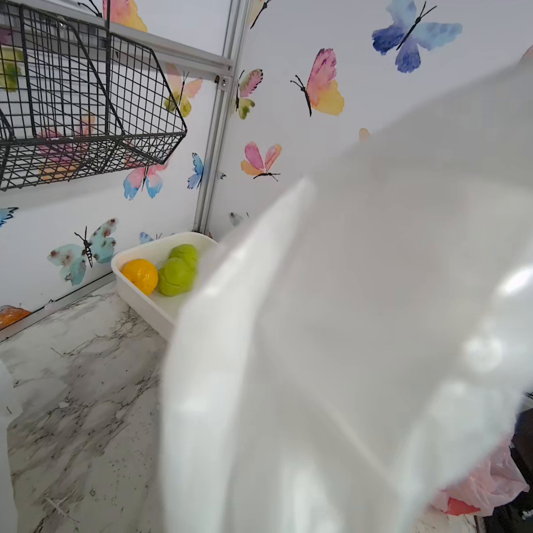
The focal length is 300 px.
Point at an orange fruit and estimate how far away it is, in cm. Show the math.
Location: (141, 272)
Opposite edges: (129, 261), (156, 286)
Apparent span = sqrt((156 - 129)^2 + (286 - 261)^2) = 37 px
Physical span: about 6.4 cm
Depth = focal length * physical span / apparent span = 300 * 6.4 / 37 = 51.9 cm
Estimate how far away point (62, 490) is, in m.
0.327
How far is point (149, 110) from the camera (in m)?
0.544
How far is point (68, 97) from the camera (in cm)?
41.3
